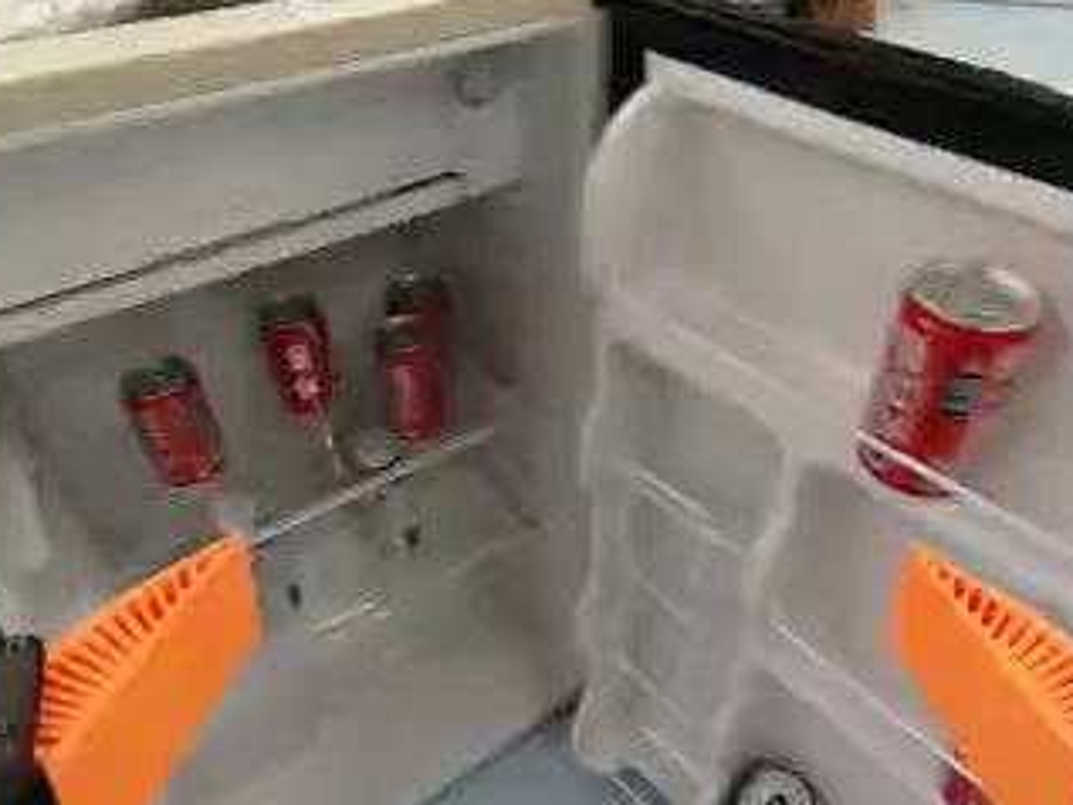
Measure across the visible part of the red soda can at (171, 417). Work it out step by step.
True size ~ 10.5 cm
Opposite edges: (149, 365), (198, 480)
Size in pixels = sqrt((198 - 149)**2 + (480 - 365)**2) = 125 px
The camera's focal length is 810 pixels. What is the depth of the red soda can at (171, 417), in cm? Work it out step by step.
Distance = focal length * true size / size in pixels = 810 * 10.5 / 125 = 68.0 cm
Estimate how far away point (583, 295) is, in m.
0.605
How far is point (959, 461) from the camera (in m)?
0.392
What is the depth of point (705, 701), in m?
0.672
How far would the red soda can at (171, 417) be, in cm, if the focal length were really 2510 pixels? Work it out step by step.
Distance = focal length * true size / size in pixels = 2510 * 10.5 / 125 = 210.8 cm
